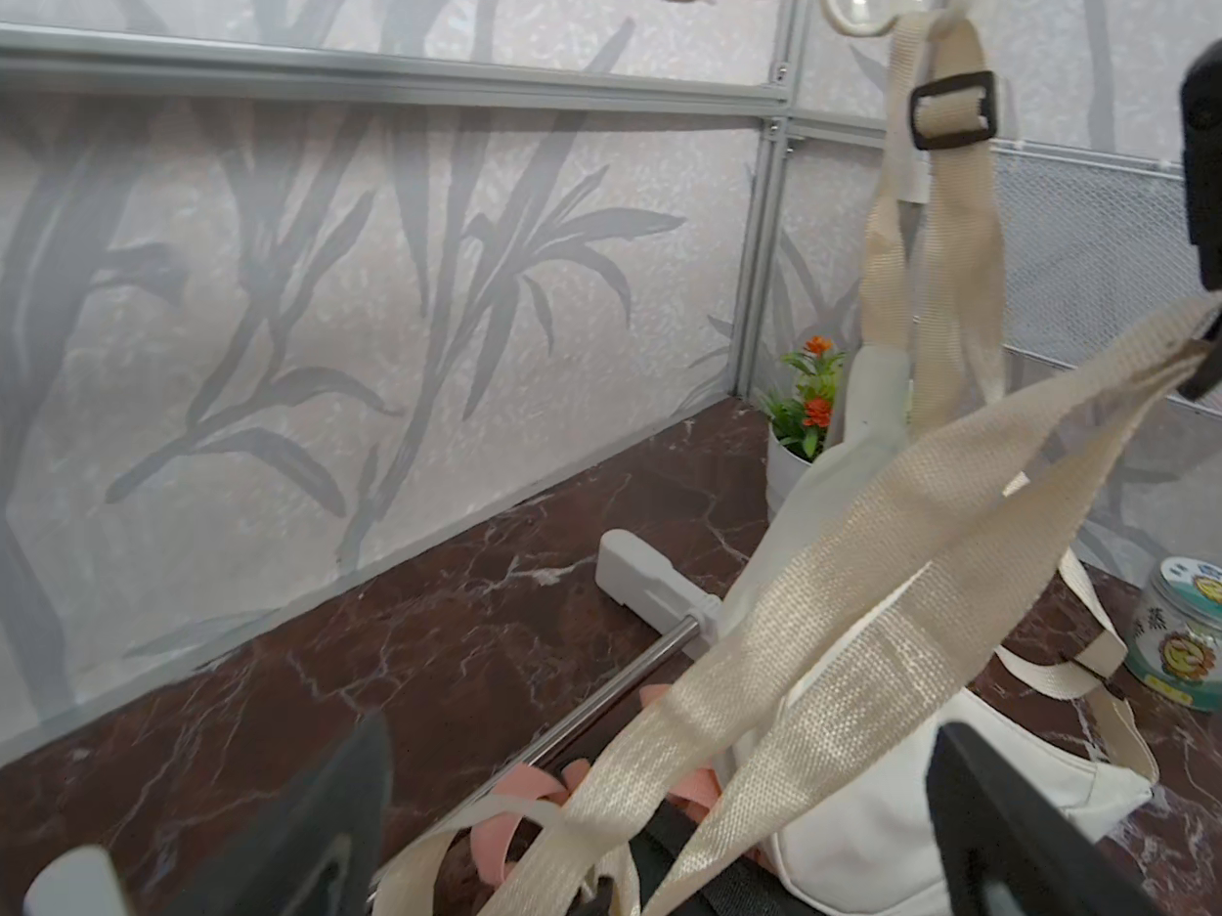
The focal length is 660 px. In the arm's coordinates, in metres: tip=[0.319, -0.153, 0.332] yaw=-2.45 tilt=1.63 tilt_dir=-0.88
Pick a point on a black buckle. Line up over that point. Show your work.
Black buckle: at (959, 82)
Where the gripper would land: below the image
Gap right in the image ≈ 0.125 m
Gap up in the image ≈ 0.238 m
Image right, in the arm's axes = (cos(yaw), sin(yaw)) = (cos(-2.45), sin(-2.45)) = (-0.770, -0.638)
Image up, in the arm's axes = (-sin(yaw), cos(yaw)) = (0.638, -0.770)
Move = gap right × image right + gap up × image up = 0.125 × (-0.770, -0.638) + 0.238 × (0.638, -0.770) = (0.056, -0.263) m
New position = tip + move = (0.319, -0.153) + (0.056, -0.263) = (0.375, -0.416) m
Distance to move = √(0.056² + (-0.263)²) = 0.269 m
Lined up to begin with (within 0.02 m)? 0.269 ≥ 0.02, so no
